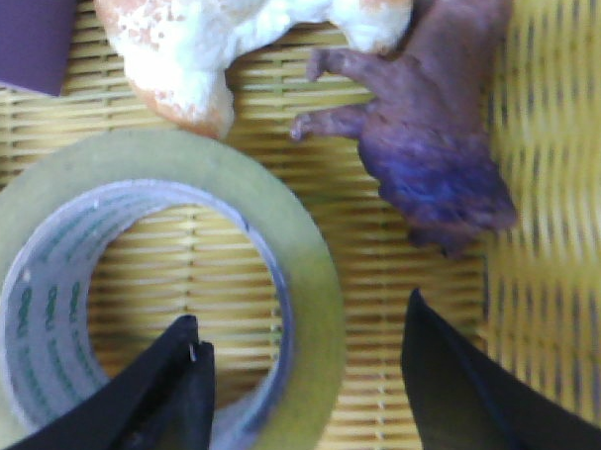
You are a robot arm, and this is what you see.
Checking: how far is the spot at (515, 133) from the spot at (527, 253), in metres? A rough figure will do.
0.04

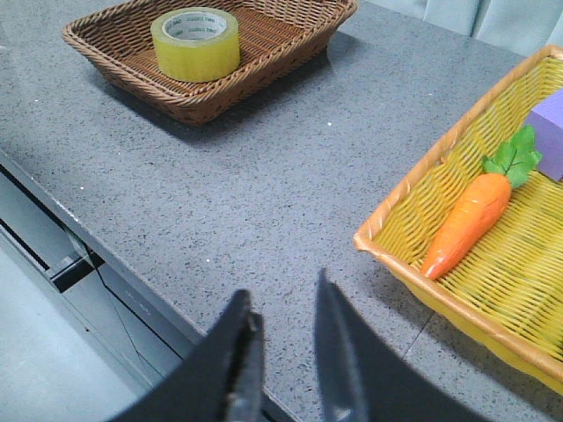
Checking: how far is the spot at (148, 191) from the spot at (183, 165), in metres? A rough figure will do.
0.05

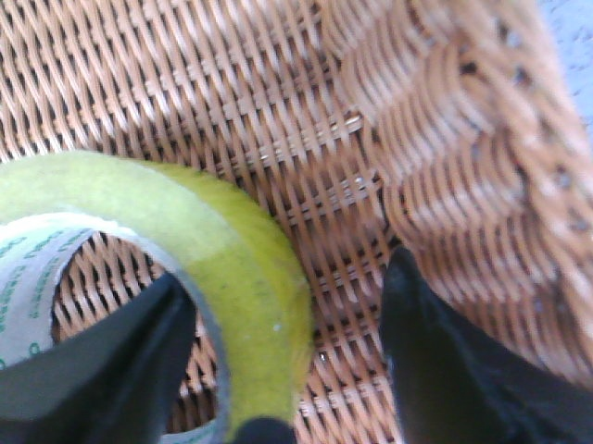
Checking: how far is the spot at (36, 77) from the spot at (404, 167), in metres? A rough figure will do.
0.15

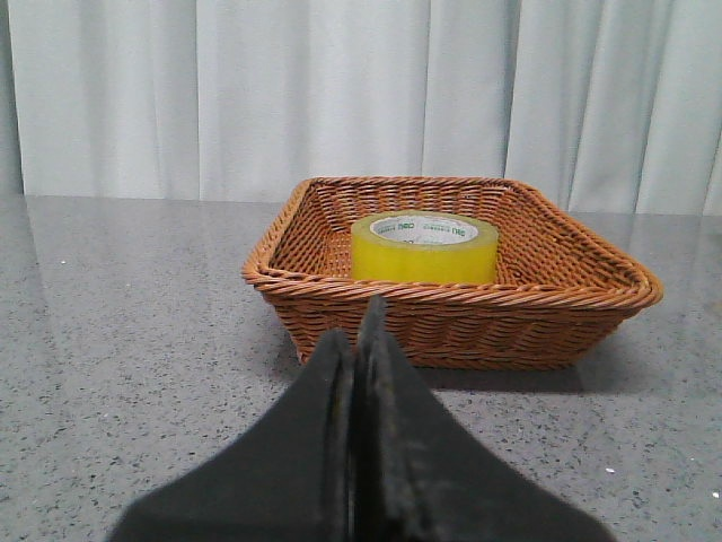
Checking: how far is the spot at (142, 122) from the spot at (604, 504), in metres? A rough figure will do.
0.73

